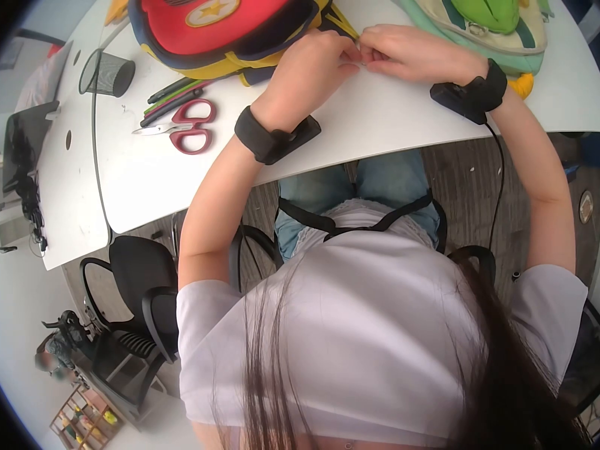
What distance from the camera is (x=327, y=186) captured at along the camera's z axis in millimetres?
470

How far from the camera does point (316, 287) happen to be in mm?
191

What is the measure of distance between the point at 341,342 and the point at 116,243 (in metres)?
1.084

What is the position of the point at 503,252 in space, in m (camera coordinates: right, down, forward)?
(1.010, 0.144, 0.814)

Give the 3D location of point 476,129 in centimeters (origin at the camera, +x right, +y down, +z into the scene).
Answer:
(22.3, -12.2, 21.1)

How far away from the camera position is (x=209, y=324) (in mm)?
203

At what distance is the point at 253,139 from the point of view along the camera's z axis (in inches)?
7.01

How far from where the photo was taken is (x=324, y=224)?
1.145 feet

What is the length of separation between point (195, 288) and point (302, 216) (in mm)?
233

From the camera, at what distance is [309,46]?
0.522ft

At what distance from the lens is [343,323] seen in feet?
0.513

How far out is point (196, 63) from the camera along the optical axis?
0.593 ft

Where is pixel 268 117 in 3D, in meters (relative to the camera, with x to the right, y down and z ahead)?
(-0.027, -0.087, 0.174)

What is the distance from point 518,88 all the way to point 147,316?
0.964m

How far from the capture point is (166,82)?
0.287 metres
